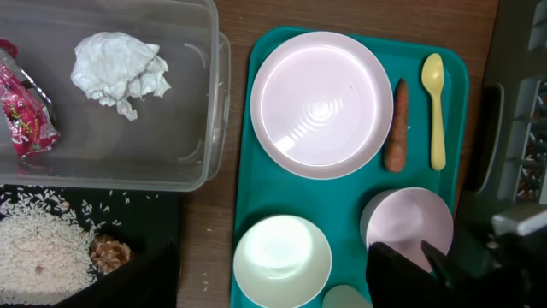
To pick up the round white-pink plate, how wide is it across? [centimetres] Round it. 19 centimetres
